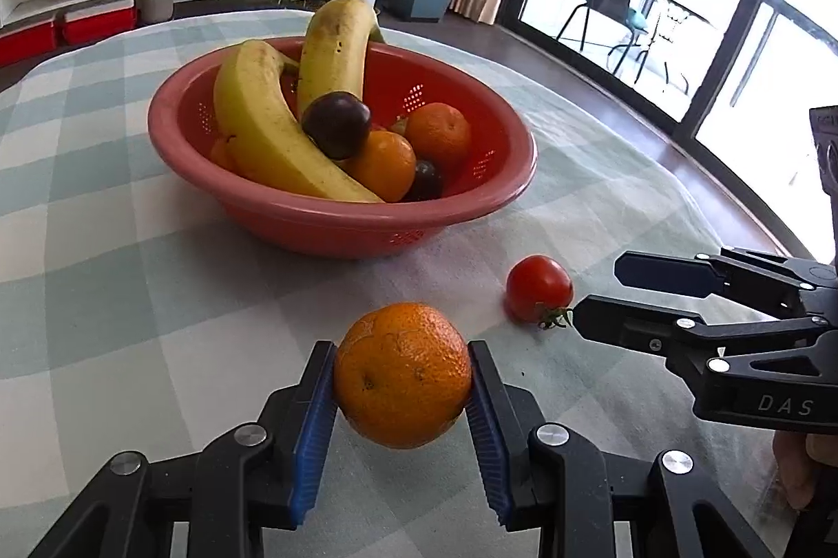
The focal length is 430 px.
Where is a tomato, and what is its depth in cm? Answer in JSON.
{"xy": [540, 287], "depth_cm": 18.8}
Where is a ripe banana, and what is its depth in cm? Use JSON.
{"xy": [334, 55], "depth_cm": 21.7}
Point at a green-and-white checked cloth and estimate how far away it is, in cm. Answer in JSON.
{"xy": [62, 306], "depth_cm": 14.6}
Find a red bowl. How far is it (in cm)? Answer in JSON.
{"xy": [403, 80], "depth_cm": 27.4}
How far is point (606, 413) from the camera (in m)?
0.169
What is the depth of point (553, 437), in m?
0.072
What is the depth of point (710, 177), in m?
1.669
